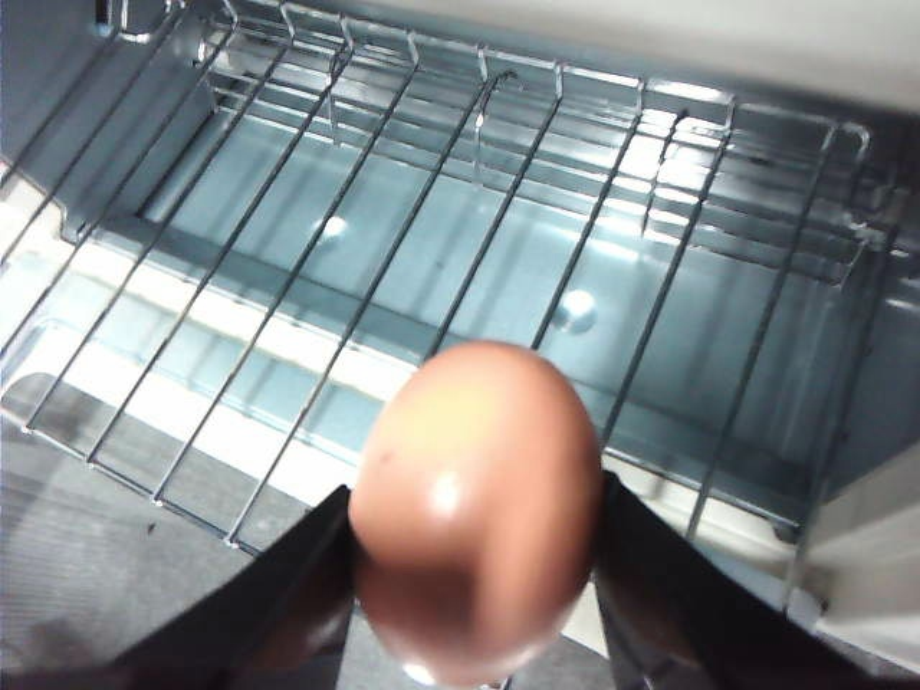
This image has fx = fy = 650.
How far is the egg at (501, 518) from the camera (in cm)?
10.4
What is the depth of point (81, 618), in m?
0.225
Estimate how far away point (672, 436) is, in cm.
20.7
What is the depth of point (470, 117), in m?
0.260
